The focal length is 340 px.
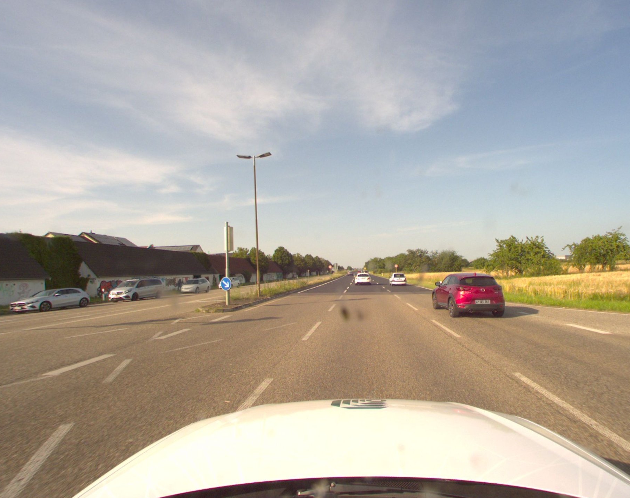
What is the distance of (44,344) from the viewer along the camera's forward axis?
864cm

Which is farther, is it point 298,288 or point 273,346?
point 298,288

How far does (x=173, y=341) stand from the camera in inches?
323

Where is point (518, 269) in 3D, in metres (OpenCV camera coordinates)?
(23.91, 2.28, 37.00)

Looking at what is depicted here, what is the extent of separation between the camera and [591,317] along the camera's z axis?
977cm

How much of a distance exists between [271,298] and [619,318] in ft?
54.5

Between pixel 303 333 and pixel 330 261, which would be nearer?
pixel 303 333

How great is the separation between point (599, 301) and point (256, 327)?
45.9 ft

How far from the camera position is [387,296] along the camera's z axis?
820 inches

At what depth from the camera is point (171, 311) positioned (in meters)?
15.7

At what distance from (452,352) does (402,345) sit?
3.69 ft

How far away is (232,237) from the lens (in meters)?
16.5

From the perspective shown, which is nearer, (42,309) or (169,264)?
(42,309)

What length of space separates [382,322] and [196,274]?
56.4 metres

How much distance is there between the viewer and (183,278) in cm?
5814

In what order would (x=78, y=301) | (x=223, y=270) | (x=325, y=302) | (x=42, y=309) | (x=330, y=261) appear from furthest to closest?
(x=223, y=270) → (x=330, y=261) → (x=78, y=301) → (x=42, y=309) → (x=325, y=302)

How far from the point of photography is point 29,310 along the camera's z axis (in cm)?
2241

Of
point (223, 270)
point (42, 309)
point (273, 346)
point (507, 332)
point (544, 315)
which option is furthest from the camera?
point (223, 270)

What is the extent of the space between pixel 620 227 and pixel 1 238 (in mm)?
63927

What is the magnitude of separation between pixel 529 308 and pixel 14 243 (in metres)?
41.9

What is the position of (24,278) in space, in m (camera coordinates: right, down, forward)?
(-24.56, 2.61, 32.02)

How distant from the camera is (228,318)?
483 inches

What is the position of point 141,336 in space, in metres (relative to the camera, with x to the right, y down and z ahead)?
(-4.42, 2.25, 9.21)
